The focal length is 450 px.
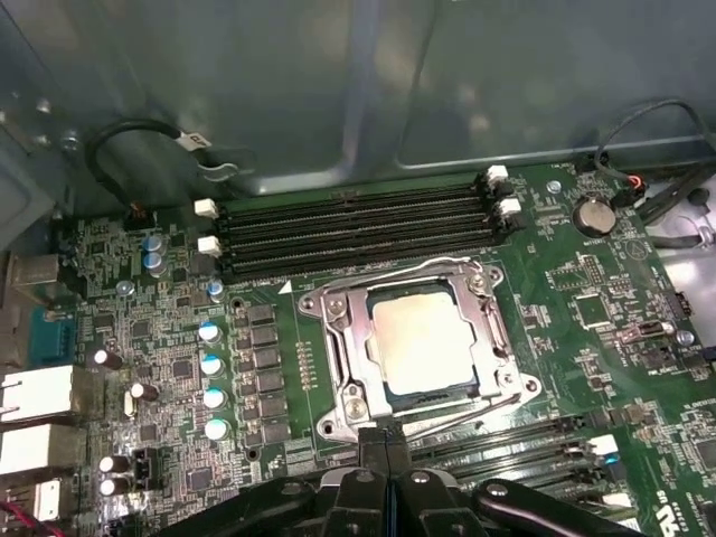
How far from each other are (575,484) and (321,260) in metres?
0.147

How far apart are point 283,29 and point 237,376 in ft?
0.451

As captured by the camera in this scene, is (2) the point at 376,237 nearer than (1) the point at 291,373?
No

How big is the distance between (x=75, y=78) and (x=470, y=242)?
17.9cm

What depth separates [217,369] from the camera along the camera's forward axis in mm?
185

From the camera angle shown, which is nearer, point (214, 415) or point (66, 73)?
point (66, 73)

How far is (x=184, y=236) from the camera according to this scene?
21.7cm

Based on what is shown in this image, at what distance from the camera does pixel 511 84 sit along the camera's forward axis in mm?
193

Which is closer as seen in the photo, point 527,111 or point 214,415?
point 214,415

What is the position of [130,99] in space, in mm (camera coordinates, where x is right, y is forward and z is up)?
(-84, 163, 65)

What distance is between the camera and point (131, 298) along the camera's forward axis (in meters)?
0.202

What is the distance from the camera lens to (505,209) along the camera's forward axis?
22.0 cm

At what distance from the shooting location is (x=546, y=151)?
0.815 ft

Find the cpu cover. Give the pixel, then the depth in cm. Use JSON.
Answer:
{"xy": [338, 347], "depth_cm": 19.8}

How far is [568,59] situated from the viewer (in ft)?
0.609

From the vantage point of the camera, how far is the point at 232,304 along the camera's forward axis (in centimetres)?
20.6

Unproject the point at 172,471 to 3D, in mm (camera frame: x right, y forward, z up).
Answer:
(-73, 176, -80)

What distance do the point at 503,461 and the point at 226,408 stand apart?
11.9 cm
